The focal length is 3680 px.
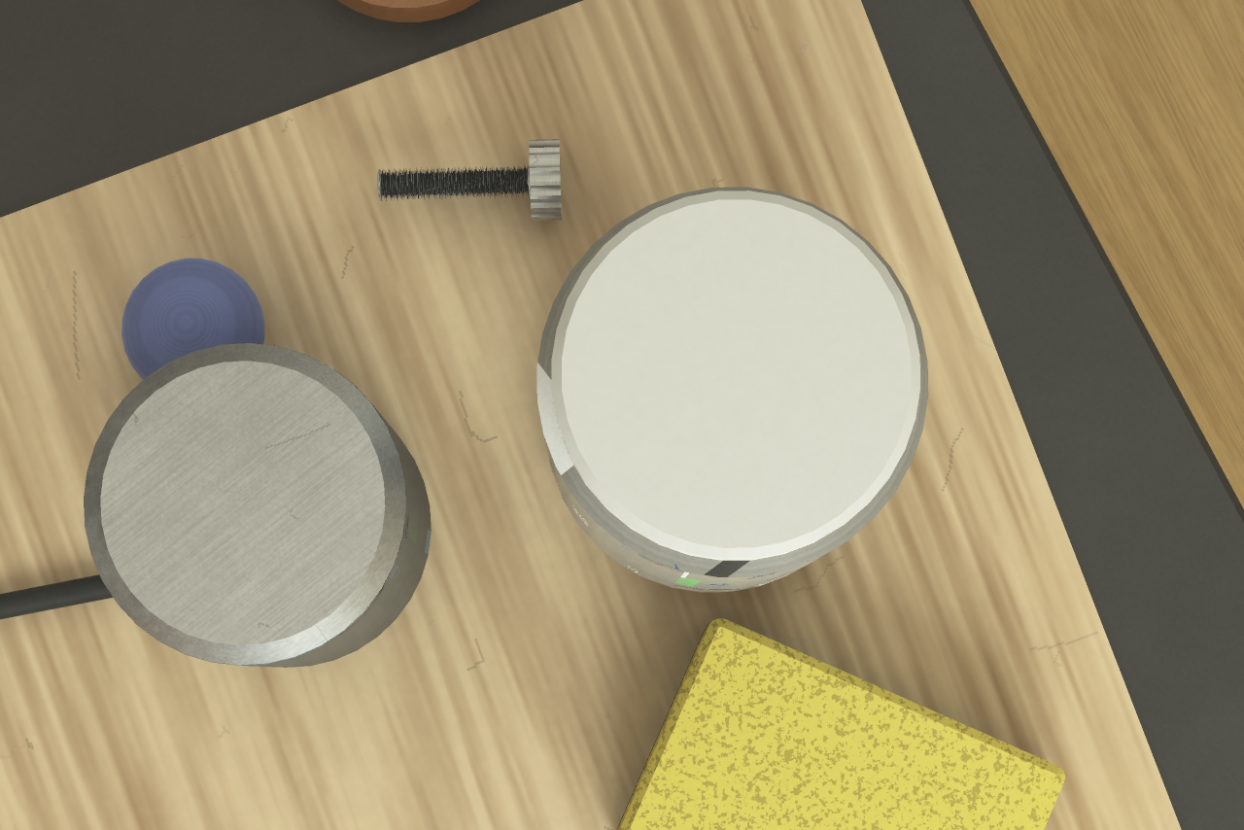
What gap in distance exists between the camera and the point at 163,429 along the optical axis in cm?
75.0

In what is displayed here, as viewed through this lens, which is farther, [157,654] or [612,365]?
[157,654]

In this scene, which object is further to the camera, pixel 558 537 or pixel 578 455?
pixel 558 537

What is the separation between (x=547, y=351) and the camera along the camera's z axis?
740 mm

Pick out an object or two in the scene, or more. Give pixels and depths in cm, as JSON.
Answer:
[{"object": "ball", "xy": [188, 313], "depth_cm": 84.1}, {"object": "can", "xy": [256, 509], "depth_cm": 74.9}]

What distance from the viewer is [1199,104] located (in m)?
1.785

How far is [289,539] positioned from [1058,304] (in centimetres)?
22.1

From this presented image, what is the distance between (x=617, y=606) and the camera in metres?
0.870

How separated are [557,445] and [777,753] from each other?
0.425 feet

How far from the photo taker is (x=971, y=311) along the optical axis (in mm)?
876

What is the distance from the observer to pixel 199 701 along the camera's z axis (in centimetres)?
86.8

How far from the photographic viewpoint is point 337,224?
0.876 meters

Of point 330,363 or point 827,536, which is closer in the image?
point 827,536

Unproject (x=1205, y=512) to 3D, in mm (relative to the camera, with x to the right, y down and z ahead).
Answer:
(139, 23, 874)

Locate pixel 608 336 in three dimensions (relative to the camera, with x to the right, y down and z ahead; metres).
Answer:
(-0.003, -0.015, 0.722)

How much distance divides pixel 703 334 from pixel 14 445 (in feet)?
0.724

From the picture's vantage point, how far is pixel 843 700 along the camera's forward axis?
2.744 feet

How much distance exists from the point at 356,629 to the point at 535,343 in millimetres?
120
